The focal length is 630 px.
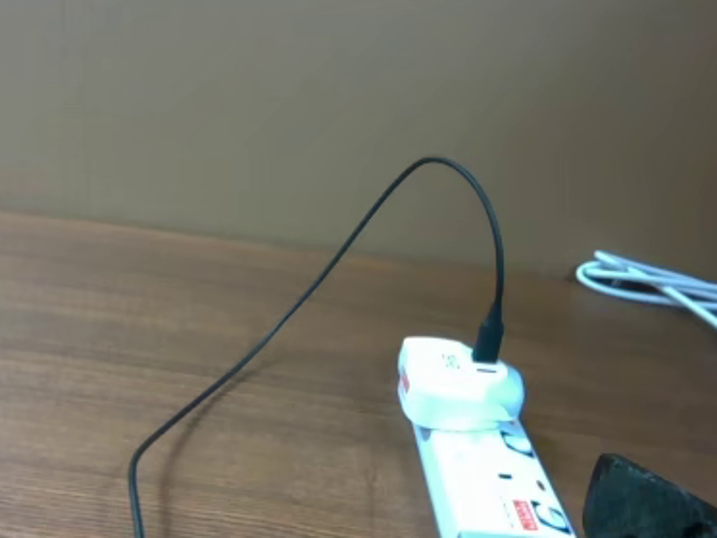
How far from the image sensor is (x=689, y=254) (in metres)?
0.68

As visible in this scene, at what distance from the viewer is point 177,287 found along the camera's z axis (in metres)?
0.52

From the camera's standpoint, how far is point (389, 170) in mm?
612

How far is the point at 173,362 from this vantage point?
0.42 m

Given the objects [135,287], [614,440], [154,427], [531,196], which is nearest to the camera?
[154,427]

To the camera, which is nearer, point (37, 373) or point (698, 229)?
point (37, 373)

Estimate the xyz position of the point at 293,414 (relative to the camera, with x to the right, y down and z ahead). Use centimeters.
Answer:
(-4.3, 9.3, 39.9)

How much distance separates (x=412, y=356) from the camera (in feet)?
1.26

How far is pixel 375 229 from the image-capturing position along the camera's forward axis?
2.097 ft

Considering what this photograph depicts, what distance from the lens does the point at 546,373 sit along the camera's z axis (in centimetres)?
49.6

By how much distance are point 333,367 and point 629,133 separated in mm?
374

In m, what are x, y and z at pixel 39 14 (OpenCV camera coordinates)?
(-0.284, -0.228, 0.520)

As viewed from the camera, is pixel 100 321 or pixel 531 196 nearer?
pixel 100 321

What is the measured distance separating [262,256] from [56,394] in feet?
0.86

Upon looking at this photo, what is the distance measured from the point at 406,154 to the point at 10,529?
45.3cm

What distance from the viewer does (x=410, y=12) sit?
549 mm

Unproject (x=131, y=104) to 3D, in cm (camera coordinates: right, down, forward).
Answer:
(-21.4, -15.5, 56.3)

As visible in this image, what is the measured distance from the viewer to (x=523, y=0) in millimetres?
553

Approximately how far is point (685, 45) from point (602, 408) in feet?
1.11

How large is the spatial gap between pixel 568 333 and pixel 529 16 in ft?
0.91

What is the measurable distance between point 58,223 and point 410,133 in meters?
0.35

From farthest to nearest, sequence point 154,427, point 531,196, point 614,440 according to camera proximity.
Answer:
1. point 531,196
2. point 614,440
3. point 154,427

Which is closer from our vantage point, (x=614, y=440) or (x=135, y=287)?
(x=614, y=440)
